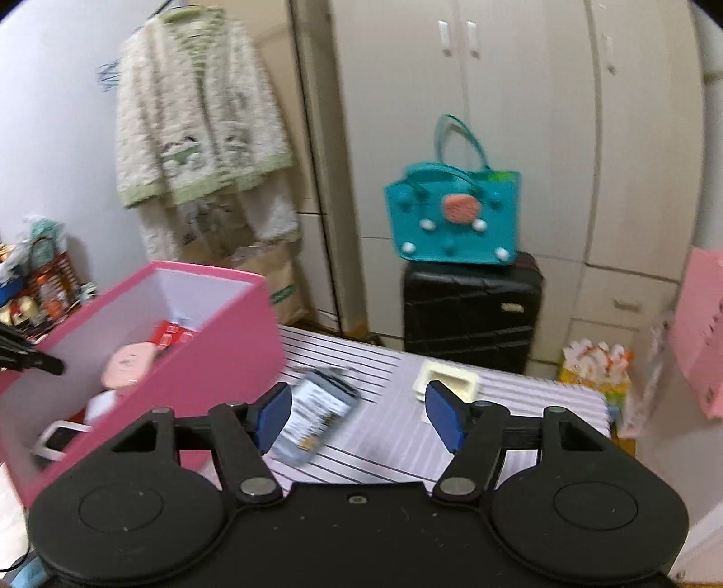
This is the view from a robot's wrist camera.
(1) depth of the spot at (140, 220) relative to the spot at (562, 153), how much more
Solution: Around 17.2 cm, I think.
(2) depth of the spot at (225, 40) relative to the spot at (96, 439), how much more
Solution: Around 59.5 cm, I think.
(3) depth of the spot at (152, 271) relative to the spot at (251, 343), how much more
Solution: Around 8.5 cm, I think.
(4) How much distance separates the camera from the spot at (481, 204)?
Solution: I'd say 68.4 cm.
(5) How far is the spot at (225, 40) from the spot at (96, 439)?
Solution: I'd say 116.4 cm.
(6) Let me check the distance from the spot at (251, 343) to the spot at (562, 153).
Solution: Around 84.6 cm.
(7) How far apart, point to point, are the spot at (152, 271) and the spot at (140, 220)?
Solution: Straight line: 63.7 cm.
